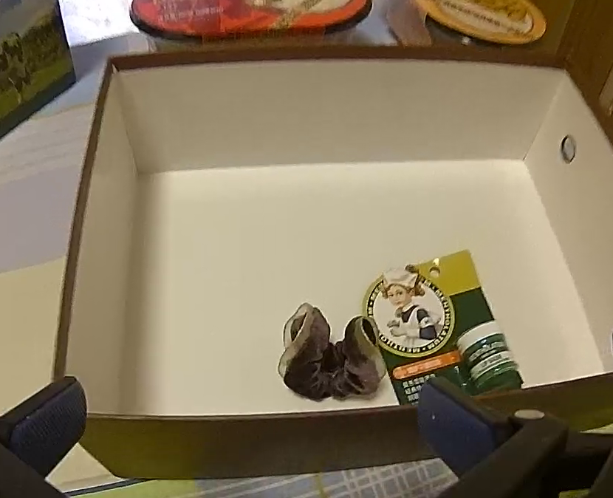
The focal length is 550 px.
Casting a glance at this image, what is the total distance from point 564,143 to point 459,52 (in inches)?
4.54

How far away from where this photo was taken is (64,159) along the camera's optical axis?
43.7 cm

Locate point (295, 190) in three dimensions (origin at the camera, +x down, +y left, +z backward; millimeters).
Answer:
(-45, 9, -429)

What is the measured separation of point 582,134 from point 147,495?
1.270 feet

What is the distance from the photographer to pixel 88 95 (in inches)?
19.14

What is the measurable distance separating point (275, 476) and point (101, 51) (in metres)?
0.454

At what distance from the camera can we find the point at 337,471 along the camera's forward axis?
31.0cm

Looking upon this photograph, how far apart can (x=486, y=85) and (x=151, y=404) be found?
32.8cm

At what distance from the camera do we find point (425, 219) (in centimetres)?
42.2

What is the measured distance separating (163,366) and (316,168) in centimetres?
20.2

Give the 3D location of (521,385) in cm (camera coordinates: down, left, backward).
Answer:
(9.0, -14.6, -34.3)

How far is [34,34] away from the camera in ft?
1.355

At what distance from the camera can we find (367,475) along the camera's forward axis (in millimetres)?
312

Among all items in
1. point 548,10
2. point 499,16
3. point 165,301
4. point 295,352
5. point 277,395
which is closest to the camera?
point 295,352

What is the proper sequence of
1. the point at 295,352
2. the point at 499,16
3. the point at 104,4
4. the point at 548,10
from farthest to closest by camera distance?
1. the point at 104,4
2. the point at 548,10
3. the point at 499,16
4. the point at 295,352

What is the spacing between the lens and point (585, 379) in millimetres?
221

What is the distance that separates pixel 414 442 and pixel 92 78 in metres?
0.446

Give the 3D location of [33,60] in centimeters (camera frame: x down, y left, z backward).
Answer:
(-17.1, 24.1, -42.9)

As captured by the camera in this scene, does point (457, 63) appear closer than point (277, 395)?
No

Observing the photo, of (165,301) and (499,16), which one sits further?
(499,16)

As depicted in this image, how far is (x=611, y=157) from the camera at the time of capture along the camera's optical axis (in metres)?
0.337

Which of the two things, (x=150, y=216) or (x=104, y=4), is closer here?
(x=150, y=216)

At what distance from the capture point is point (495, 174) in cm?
45.5
